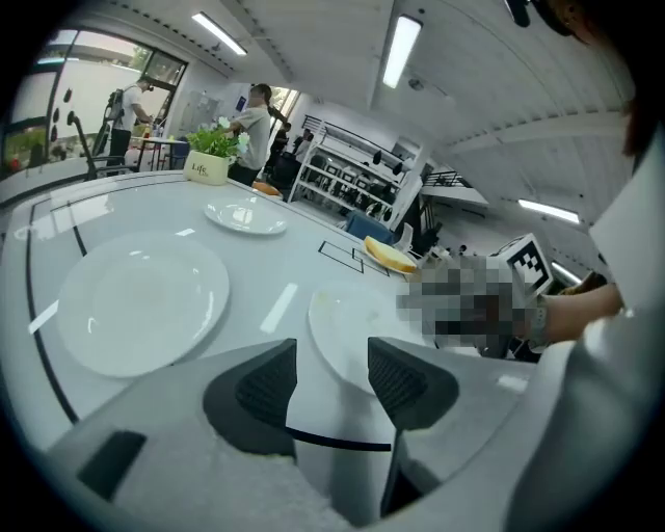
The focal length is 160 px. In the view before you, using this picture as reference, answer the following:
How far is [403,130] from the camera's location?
266.4 cm

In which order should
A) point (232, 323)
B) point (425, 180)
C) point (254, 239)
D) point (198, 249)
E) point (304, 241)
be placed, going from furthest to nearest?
point (425, 180) > point (304, 241) > point (254, 239) > point (198, 249) > point (232, 323)

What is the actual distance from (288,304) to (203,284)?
80mm

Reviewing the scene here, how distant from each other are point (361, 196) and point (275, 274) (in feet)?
10.550

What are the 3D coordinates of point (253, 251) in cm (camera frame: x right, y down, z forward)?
(-10.3, -1.3, 19.2)

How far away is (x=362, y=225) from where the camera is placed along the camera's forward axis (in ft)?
6.944

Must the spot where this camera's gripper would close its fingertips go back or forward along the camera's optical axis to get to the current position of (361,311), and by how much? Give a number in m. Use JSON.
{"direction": "forward", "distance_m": 0.070}

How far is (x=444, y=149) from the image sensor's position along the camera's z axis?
2599 millimetres

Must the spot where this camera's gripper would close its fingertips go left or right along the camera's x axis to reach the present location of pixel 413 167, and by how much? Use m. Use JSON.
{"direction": "right", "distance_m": 1.748}

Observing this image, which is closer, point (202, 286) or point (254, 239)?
point (202, 286)

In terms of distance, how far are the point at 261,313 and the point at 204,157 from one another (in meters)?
0.429

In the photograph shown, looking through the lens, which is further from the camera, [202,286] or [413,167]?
[413,167]

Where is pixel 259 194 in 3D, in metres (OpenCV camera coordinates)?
(-0.217, -0.200, 0.424)

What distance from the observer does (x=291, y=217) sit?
0.373 meters

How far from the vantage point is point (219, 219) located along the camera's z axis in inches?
8.30

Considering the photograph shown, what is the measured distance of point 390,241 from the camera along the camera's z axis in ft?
7.167

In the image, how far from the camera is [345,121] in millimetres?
5677

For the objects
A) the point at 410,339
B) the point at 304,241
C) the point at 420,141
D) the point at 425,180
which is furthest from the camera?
the point at 425,180

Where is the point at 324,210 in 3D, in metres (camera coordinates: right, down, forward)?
(-0.171, -1.199, 3.554)

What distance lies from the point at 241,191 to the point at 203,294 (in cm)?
38.9

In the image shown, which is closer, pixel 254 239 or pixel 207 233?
pixel 207 233

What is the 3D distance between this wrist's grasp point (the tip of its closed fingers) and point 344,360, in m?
0.030

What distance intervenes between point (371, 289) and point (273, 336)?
0.526 feet

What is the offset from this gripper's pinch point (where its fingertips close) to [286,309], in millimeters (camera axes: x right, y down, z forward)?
(-52, -8, 33)

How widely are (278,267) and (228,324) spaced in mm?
98

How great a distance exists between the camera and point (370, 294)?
22.0 cm

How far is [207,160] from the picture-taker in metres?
0.290
